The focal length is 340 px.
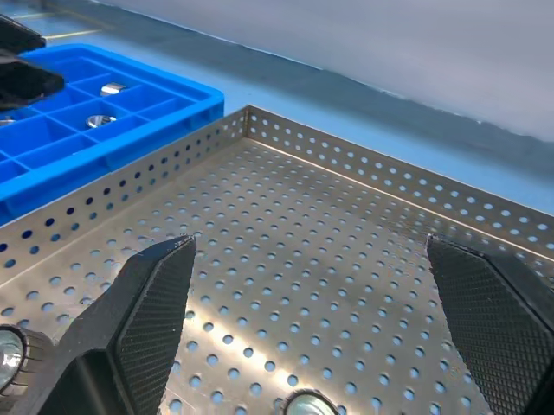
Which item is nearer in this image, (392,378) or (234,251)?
(392,378)

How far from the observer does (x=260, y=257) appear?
0.28 m

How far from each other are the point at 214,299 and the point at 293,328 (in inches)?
2.36

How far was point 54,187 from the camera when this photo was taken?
24.3cm

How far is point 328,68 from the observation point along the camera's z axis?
2.153ft

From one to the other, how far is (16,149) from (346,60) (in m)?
0.54

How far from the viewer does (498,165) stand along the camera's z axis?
18.33 inches

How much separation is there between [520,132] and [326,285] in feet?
1.68

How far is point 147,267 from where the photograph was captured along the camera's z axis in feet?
0.24

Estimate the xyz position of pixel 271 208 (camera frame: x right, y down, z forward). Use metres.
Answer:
(-0.001, 0.000, 0.335)

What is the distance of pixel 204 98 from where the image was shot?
0.39m

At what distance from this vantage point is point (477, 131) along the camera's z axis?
0.55 meters

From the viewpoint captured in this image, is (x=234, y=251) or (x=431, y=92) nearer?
(x=234, y=251)

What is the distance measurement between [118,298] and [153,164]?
264mm

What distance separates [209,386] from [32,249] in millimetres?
162

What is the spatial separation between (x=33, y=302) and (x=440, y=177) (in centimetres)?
36.1

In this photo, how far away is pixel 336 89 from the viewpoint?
612 mm

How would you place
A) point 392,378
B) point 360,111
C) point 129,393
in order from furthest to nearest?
point 360,111, point 392,378, point 129,393

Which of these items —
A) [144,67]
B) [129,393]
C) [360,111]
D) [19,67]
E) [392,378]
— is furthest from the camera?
[360,111]

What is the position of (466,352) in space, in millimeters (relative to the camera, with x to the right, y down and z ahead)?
(47, 35, 82)

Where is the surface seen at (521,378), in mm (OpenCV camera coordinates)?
(47, 32, 63)

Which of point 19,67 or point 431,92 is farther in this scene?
point 431,92

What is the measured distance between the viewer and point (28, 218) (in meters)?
0.23
